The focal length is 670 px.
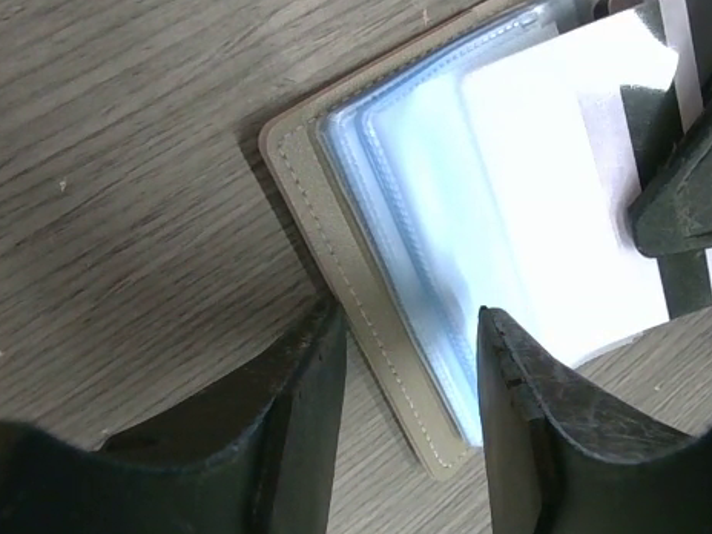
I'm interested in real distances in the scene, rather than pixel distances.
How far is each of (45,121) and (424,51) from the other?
75mm

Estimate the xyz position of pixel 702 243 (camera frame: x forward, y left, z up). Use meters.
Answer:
(0.154, -0.084, 0.006)

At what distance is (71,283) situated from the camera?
5.02 inches

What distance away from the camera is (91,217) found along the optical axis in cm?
12.5

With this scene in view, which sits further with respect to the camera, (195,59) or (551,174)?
(551,174)

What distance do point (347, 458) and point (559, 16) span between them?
0.118 metres

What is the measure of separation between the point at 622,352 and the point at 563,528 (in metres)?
0.156

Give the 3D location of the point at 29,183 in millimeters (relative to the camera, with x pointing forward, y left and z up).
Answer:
(119, 56, 15)

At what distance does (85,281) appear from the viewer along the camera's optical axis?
0.421 ft

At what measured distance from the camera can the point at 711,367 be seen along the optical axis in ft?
0.743

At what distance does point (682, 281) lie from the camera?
0.177m

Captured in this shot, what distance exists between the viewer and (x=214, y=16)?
12.3cm

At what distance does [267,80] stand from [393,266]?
1.87 inches

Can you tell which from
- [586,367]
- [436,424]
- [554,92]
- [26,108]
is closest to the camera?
[26,108]

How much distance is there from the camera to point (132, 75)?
0.121 metres

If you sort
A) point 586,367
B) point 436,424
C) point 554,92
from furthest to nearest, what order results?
point 586,367
point 436,424
point 554,92

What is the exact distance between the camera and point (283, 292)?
146mm

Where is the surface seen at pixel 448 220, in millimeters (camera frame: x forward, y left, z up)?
(147, -21, 11)

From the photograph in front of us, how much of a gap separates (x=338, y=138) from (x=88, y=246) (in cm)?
5.1

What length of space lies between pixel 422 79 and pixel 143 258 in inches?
2.60

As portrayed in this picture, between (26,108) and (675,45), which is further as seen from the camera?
(675,45)

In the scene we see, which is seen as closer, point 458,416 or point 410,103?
point 410,103

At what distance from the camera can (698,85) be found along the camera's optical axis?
0.166 m
